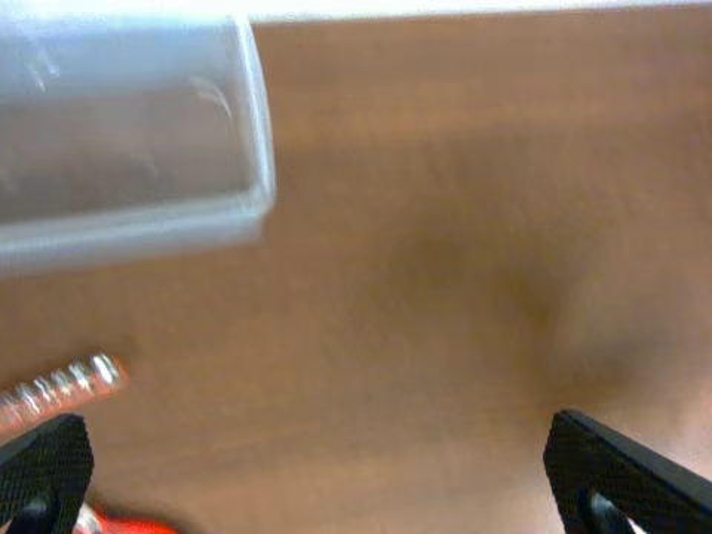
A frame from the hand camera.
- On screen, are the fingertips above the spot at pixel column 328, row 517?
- Yes
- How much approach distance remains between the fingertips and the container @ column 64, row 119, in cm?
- 37.6 centimetres
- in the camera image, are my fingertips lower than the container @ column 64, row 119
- Yes
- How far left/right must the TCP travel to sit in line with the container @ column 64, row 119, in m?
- Left 0.233 metres
